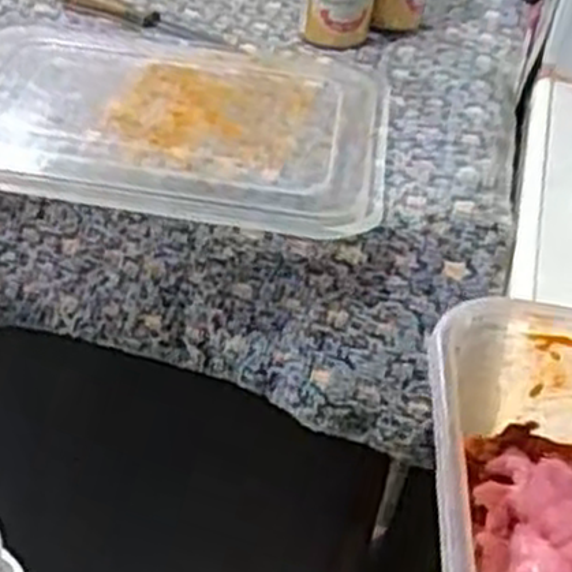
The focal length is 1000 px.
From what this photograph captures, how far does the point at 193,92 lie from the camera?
0.820 m

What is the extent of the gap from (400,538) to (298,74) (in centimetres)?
73.6

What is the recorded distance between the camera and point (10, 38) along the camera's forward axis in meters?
0.879

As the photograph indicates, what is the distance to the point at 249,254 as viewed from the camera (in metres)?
0.733

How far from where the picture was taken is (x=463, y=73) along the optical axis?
92.0 cm

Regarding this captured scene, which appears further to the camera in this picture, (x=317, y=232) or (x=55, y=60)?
(x=55, y=60)

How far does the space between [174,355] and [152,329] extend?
2.8 cm

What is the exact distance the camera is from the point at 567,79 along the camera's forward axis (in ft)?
3.085

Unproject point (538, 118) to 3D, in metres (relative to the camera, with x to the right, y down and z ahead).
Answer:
(0.227, -0.154, 0.939)

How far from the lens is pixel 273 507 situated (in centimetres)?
131.9

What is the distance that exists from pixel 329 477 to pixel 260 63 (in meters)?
0.608

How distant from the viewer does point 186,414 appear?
4.359 ft

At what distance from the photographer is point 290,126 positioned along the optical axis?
2.593 ft

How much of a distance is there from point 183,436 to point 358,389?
627 millimetres

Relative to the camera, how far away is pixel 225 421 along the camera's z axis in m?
1.317

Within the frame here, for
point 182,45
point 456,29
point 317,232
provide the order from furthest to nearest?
1. point 456,29
2. point 182,45
3. point 317,232

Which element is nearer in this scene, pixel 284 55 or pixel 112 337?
pixel 112 337

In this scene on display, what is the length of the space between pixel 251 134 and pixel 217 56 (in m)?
0.140

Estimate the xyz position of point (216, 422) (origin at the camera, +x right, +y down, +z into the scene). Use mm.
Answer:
(-93, 179, 1322)

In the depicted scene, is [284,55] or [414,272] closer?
[414,272]

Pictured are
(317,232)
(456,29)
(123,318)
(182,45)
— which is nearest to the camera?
(317,232)

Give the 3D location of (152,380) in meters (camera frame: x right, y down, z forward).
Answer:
(-0.178, 0.125, 1.319)

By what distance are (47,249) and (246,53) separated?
0.271 meters
